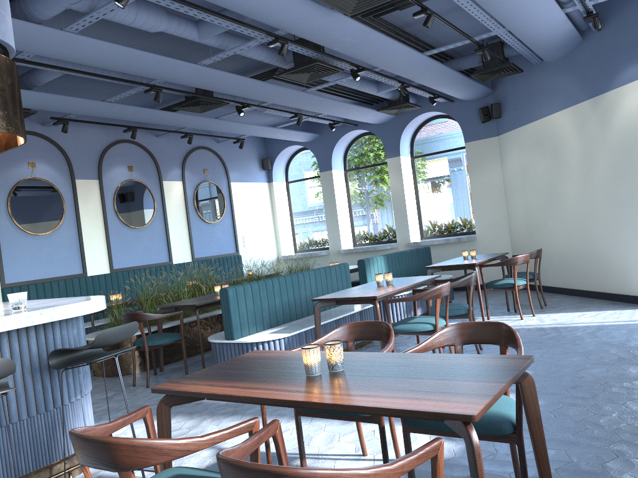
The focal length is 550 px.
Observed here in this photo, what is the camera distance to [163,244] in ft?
32.6

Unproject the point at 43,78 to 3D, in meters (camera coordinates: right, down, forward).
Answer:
(-3.27, -1.92, 6.58)

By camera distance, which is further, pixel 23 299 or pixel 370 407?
pixel 23 299

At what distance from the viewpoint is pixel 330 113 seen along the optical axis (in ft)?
30.9

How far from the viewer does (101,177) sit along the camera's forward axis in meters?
9.02

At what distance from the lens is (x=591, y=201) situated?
7482 millimetres

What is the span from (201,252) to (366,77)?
4.50 m

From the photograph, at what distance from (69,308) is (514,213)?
7.86m

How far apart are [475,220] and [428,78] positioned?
3147mm

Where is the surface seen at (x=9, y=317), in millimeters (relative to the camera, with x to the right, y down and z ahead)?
(-1683, 429, 3005)

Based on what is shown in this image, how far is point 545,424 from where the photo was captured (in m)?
3.39

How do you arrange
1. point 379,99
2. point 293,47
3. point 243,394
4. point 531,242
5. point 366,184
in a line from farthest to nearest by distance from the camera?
point 366,184 → point 379,99 → point 531,242 → point 293,47 → point 243,394

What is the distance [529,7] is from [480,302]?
133 inches

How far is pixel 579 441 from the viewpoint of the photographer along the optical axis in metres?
3.09

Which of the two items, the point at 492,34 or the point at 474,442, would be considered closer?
the point at 474,442

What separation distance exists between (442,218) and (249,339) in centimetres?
664

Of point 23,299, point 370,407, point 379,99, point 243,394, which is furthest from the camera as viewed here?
point 379,99

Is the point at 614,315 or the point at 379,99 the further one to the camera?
the point at 379,99

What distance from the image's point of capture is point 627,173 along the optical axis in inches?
267

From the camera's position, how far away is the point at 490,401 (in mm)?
1690

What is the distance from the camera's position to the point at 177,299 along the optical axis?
24.2 ft

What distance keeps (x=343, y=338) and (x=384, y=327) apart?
0.27m

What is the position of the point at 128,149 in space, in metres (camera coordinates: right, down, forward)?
(-3.29, -1.54, 9.52)
